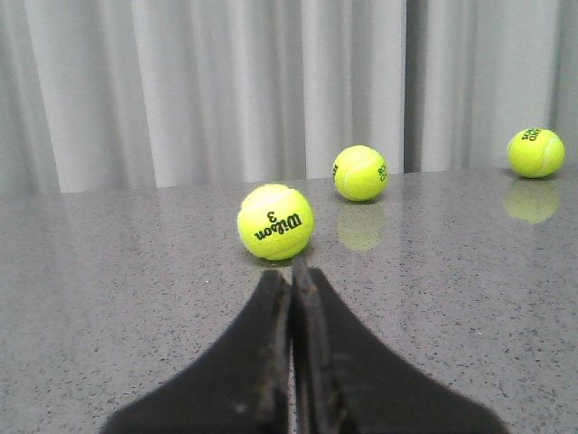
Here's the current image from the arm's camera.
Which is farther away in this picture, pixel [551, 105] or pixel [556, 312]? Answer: Pixel [551, 105].
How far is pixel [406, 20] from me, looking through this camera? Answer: 64.1 cm.
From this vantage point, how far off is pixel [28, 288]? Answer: 38.2 cm.
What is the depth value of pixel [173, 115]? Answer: 65.8 cm.
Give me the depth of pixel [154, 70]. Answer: 63.1 cm.
